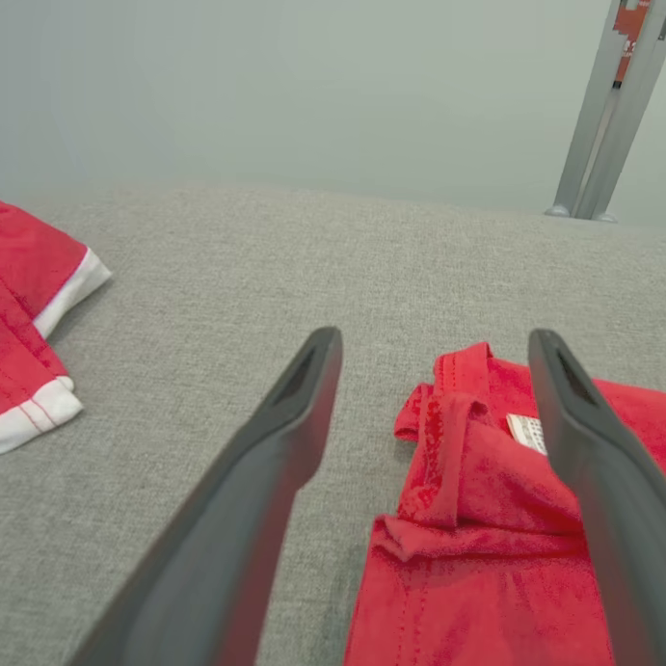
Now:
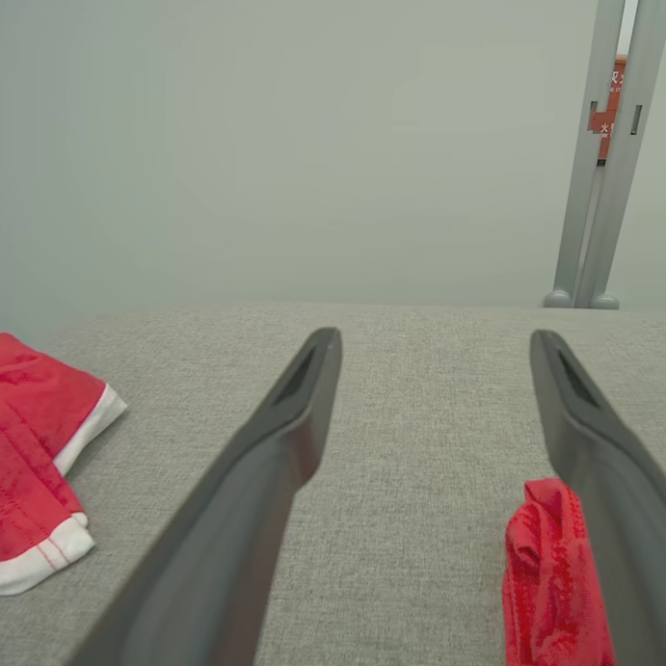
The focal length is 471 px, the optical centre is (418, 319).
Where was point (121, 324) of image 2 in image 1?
[100, 193]
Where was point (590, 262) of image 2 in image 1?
[595, 179]
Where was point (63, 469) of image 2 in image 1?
[44, 332]
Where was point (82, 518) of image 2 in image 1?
[67, 381]
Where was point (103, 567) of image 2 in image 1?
[93, 431]
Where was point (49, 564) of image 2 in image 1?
[34, 425]
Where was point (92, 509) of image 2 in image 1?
[77, 374]
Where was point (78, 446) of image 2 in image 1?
[59, 310]
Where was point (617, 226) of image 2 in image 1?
[629, 142]
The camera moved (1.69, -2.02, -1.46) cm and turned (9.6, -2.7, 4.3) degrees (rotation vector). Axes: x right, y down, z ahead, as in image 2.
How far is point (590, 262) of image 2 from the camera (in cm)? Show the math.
In image 1: (595, 179)
Lens distortion: small
With the camera's turn undone = (595, 179) rotated by (-9.6, 2.7, -4.3) degrees = (606, 246)
Shift in x = 606 - 590 = 16 px
Pixels from centre = 606 - 418 = 188 px
Depth = (focal length * move right - pixels from centre * move ahead) / shift = (471 * 1.69 - 188 * (-1.46)) / 16 = (795.99 - (-274.48)) / 16 = 1070.47 / 16 = 66.9 cm
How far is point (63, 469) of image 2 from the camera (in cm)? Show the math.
In image 1: (44, 332)
Lens distortion: too large to triangulate
Depth by eye ≈ 22.4 cm
